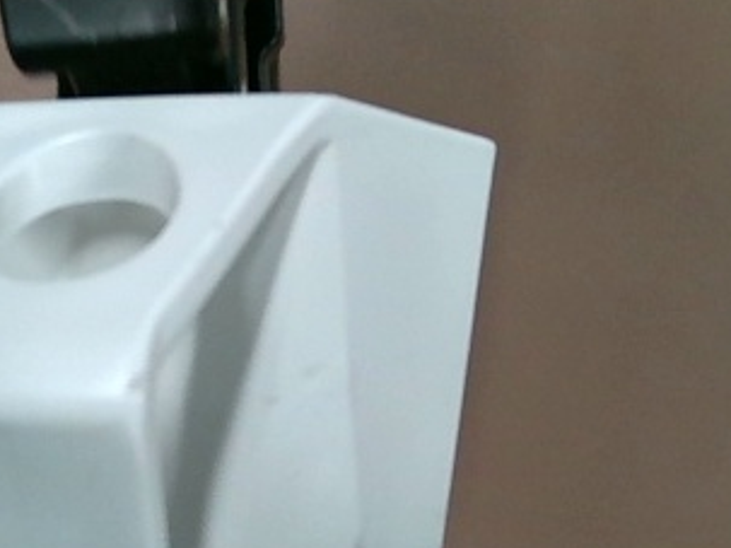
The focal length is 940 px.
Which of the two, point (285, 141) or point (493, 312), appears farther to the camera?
point (493, 312)

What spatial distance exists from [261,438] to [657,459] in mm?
440

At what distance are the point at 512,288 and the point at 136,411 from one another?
0.442 metres

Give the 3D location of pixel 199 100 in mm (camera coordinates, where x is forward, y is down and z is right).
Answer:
(117, -22, -21)

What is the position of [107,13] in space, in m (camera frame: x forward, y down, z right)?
(0.149, -0.042, -0.042)

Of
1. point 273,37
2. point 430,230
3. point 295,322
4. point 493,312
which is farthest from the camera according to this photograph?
point 493,312

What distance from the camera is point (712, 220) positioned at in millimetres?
555

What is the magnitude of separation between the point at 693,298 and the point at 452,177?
0.431 m

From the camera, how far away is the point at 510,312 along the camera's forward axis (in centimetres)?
51.9

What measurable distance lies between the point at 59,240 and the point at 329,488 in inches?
2.01

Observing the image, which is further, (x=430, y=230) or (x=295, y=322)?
(x=430, y=230)

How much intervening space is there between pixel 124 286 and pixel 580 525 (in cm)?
44.7

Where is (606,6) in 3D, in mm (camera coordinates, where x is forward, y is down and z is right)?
(569, -155, 138)

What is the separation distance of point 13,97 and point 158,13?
1.240ft

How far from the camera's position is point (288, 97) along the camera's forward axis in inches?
4.69

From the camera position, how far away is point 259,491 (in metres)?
0.122

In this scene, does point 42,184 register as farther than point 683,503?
No

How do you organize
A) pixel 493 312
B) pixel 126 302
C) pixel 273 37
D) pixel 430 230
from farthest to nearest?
pixel 493 312 > pixel 273 37 > pixel 430 230 > pixel 126 302

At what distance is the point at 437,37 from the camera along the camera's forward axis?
0.544 metres

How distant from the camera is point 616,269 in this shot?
1.761 feet

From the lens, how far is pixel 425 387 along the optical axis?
0.146 m

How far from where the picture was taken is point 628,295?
535 mm

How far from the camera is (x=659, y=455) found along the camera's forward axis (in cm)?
52.0
